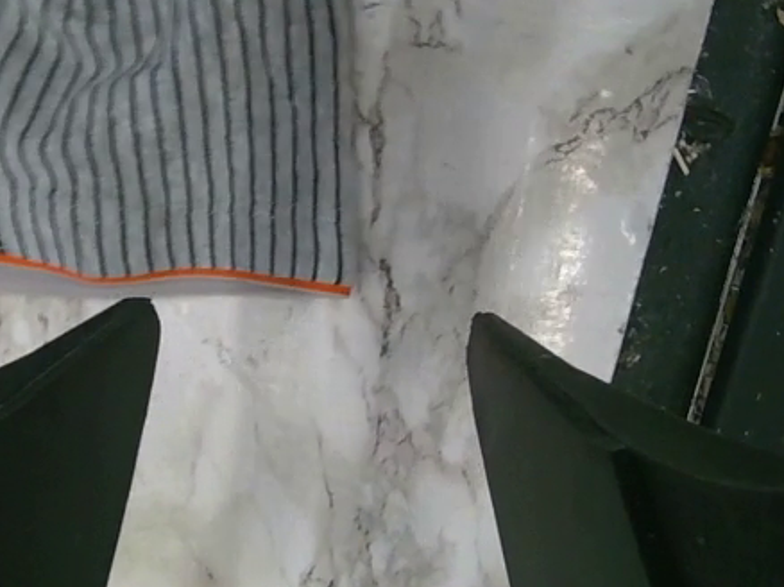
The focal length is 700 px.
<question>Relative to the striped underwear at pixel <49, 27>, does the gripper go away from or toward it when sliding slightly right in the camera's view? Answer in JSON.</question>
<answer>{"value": "away from"}</answer>
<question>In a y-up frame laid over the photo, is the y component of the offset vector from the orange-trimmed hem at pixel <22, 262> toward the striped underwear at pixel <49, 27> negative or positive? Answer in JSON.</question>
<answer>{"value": "positive"}</answer>
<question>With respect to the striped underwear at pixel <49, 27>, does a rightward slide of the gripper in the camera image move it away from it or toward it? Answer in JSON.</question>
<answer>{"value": "away from it"}</answer>
